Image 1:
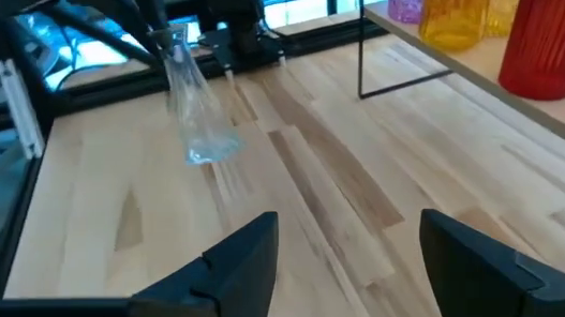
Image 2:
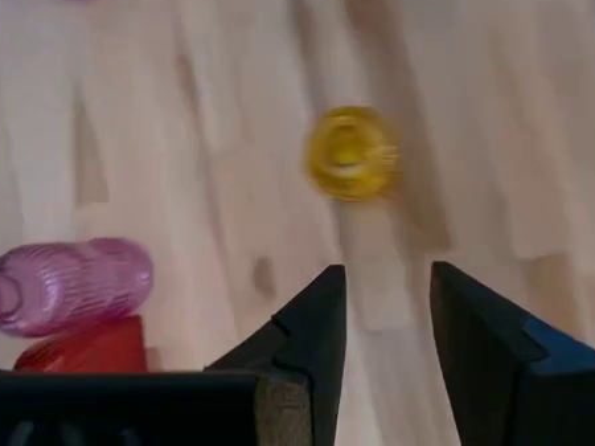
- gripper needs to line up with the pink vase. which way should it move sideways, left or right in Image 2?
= left
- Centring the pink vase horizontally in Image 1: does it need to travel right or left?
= left
